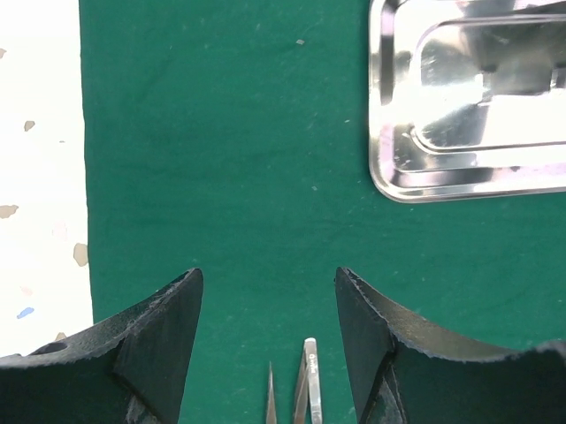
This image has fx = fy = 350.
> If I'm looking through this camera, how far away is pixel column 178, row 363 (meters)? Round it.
Depth: 0.11 m.
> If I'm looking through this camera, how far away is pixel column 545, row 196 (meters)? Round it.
Depth: 0.28 m.
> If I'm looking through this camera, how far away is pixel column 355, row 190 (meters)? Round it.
Depth: 0.27 m.
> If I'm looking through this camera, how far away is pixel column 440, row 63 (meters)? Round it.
Depth: 0.25 m.
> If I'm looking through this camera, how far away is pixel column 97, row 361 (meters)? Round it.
Depth: 0.06 m.
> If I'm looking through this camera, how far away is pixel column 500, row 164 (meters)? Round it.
Depth: 0.27 m.
